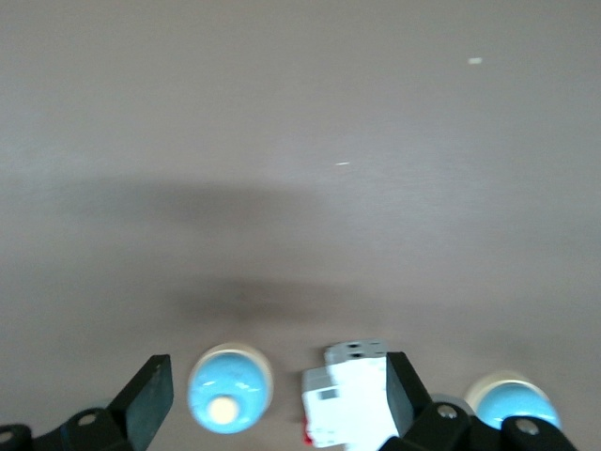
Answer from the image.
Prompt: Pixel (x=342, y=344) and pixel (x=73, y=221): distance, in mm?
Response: 234

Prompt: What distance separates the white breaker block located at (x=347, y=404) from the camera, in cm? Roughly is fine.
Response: 26

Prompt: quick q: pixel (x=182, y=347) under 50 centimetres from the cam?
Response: yes

